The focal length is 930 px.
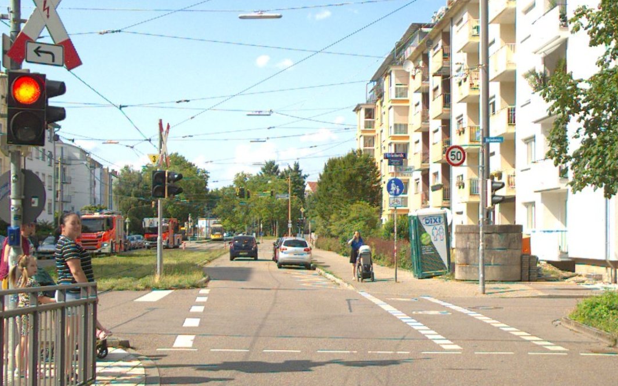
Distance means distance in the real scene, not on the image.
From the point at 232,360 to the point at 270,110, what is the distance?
142ft

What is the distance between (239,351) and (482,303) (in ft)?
35.2

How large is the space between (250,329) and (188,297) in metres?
7.96

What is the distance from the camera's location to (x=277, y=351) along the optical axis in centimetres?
1219

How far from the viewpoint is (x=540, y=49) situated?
38.1 m

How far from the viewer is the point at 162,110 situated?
87.8 feet

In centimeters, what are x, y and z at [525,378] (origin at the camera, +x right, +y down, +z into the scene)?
(227, 186, 968)

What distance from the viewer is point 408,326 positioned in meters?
15.7

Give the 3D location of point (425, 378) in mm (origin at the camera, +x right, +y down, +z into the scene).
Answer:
(1233, 1870, 9786)

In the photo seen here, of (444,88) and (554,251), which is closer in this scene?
(554,251)

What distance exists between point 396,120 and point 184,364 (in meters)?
65.6

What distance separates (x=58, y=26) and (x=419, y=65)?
201ft

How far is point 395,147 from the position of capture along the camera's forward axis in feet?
248

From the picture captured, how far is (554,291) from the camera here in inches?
1033

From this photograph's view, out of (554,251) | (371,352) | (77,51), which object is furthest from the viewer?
(554,251)

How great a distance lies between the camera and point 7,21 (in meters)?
10.2

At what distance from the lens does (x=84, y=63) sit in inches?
423

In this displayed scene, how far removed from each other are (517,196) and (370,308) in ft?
80.4

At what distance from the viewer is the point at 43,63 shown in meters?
10.4

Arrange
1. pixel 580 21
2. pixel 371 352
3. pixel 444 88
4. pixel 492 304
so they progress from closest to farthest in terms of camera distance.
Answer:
1. pixel 371 352
2. pixel 580 21
3. pixel 492 304
4. pixel 444 88

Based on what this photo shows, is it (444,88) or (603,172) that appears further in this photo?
(444,88)

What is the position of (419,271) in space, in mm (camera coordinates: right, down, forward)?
(3839, 2599, 32411)

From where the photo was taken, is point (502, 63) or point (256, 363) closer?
point (256, 363)
